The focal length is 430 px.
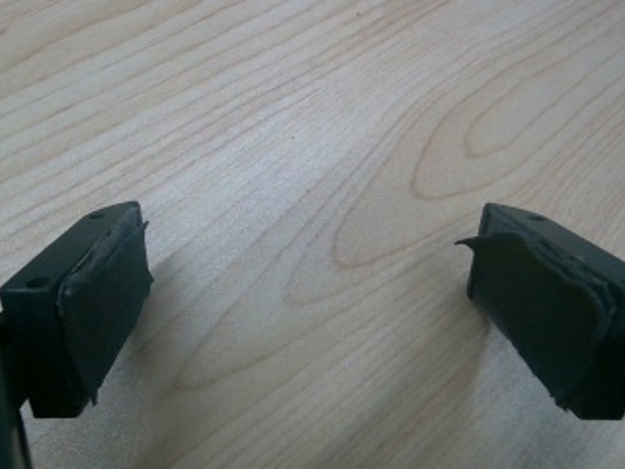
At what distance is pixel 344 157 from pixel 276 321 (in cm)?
5.0

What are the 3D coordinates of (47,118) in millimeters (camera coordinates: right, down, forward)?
(-78, -34, 119)

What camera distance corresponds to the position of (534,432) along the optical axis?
0.095 metres

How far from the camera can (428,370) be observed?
0.098 metres

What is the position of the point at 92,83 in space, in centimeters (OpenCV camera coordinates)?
(-6.8, -4.7, 12.5)

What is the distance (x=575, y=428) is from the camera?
0.097 m

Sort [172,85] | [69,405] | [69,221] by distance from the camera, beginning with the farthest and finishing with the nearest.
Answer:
1. [172,85]
2. [69,221]
3. [69,405]

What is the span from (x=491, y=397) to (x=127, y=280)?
0.269ft

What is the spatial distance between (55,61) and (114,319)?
0.100 metres

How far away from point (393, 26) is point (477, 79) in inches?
1.30

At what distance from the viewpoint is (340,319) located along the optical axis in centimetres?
10.1

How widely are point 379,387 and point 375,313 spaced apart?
0.017 metres

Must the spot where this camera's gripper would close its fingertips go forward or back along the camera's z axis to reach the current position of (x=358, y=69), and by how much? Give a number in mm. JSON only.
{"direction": "forward", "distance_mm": 22}

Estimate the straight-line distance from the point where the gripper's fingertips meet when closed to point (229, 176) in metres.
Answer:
0.029

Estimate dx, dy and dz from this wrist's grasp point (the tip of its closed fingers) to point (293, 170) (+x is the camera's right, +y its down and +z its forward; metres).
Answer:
(-0.006, -0.019, 0.005)

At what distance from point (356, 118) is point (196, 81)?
5.0cm

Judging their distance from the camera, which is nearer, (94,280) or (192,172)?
(94,280)

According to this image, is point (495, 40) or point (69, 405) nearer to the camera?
point (69, 405)

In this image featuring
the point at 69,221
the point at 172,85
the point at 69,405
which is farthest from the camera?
the point at 172,85

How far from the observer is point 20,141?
11.5 centimetres

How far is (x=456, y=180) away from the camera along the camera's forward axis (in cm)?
11.9

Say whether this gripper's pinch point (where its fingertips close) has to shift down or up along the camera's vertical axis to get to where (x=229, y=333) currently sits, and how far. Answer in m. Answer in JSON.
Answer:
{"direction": "down", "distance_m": 0.021}

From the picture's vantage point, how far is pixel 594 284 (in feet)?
0.214

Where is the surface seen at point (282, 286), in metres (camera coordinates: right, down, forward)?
(-0.008, 0.013, 0.104)

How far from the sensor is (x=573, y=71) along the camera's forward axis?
0.140m

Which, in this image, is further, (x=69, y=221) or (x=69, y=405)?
(x=69, y=221)

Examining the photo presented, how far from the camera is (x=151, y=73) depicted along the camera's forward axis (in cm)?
12.8
